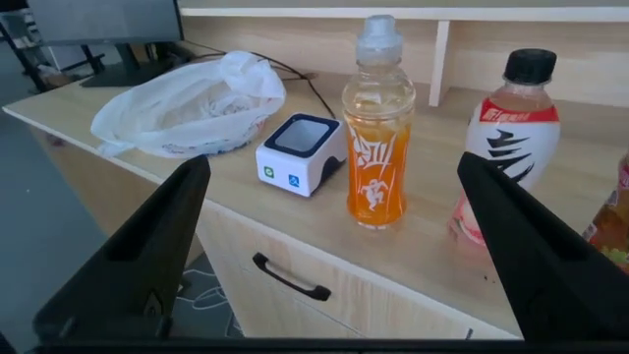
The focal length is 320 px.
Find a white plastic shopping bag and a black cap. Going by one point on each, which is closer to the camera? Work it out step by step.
White plastic shopping bag: pixel (192, 106), depth ~ 70.9 cm
Black cap: pixel (531, 67), depth ~ 20.3 cm
Comparison: 20.3 < 70.9
Closer to the camera: black cap
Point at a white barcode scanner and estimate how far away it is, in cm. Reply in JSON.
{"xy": [299, 155], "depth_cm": 42.1}
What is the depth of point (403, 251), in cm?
35.8
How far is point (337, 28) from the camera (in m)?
0.73
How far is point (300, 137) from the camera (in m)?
0.47
